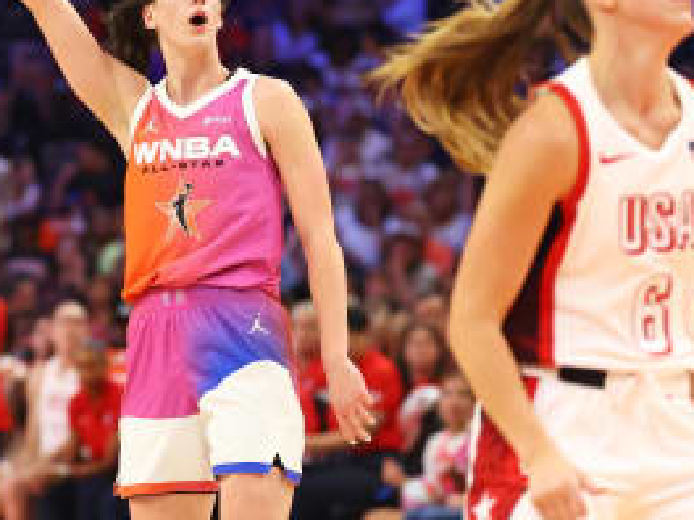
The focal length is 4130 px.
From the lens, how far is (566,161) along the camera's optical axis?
7630 millimetres

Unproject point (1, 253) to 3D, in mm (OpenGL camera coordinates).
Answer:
(-2480, 47, -29581)

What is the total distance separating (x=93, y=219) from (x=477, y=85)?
20.4m

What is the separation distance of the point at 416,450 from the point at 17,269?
638cm

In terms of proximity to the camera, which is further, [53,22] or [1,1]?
[1,1]

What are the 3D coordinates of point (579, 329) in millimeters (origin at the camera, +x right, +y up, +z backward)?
(434, -130, -7741)

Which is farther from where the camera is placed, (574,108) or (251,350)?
(251,350)

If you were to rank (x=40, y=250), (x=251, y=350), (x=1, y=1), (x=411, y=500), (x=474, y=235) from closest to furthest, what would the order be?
(x=474, y=235) < (x=251, y=350) < (x=411, y=500) < (x=40, y=250) < (x=1, y=1)

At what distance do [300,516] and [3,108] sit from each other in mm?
11230

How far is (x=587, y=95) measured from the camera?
25.5ft

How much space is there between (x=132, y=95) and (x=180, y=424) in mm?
1144

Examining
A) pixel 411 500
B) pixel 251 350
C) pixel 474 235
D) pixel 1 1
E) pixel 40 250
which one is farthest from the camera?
pixel 1 1

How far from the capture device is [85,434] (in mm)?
23446

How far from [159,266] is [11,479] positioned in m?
13.1

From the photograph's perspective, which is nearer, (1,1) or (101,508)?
(101,508)

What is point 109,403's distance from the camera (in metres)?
23.4

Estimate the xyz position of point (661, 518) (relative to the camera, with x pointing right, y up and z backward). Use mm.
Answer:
(579, -477, -7646)

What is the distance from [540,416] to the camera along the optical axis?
25.4ft

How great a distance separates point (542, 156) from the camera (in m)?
7.59

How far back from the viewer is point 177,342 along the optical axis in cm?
1082

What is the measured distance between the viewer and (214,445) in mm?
10672

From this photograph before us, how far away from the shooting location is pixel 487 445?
7.86m

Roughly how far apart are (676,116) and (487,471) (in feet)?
2.57
